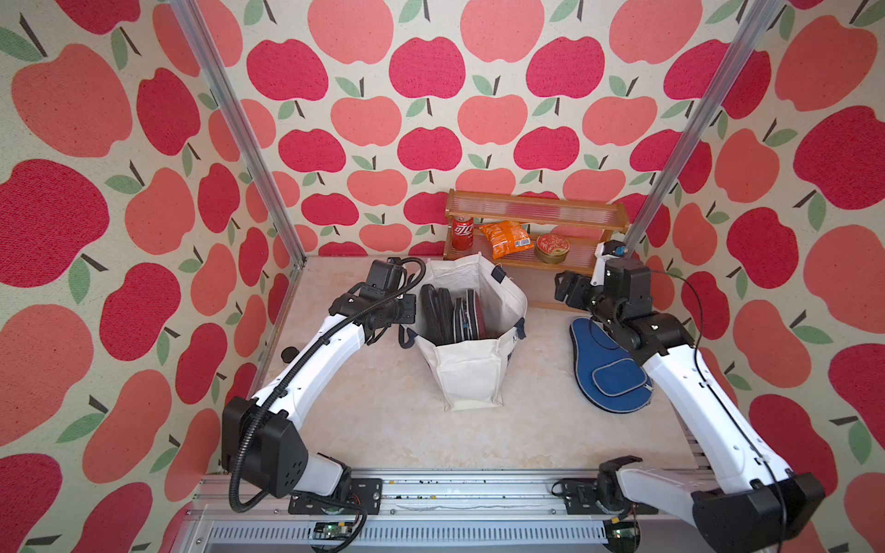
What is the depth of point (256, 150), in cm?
94.2
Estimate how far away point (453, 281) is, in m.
0.95
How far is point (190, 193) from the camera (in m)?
0.74
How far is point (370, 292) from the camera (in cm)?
62.6
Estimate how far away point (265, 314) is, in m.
1.06
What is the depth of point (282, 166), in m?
1.00
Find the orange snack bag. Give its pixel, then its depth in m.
(508, 238), 1.013 m
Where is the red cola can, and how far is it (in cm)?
(463, 226), 96.4 cm
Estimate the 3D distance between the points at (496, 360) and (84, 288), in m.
0.73
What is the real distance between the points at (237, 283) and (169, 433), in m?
0.38
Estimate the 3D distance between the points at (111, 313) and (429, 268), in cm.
62.4
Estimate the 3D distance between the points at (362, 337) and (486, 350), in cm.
29.5
